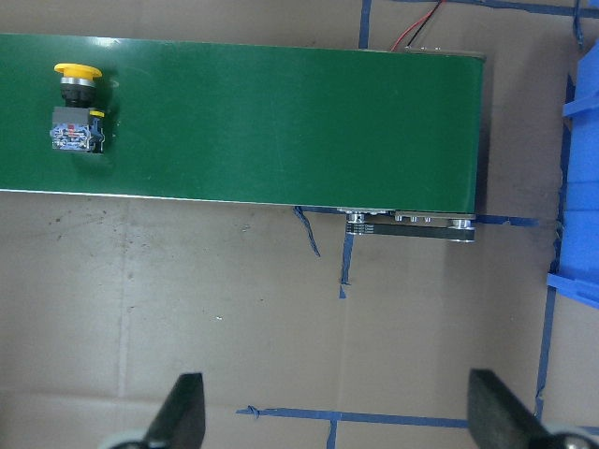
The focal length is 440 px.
The surface at [228, 160] is how far from the camera?
(1) 0.272 m
(2) 0.419 m

(2)

What is the distance between the camera and the surface at [239, 79]?
(1) 0.417 m
(2) 1.510 m
(3) 0.983 m
(4) 0.640 m

(1)

What distance is the surface at [212, 153] from the camera at?
(1) 0.756 m
(2) 0.419 m

(2)

Compute the depth of the surface at [4, 74] in camera coordinates.
(1) 1.494 m
(2) 0.221 m
(3) 0.790 m
(4) 0.418 m

(4)

camera to the surface at [481, 347] distance pls
(1) 0.501 m
(2) 0.263 m

(1)

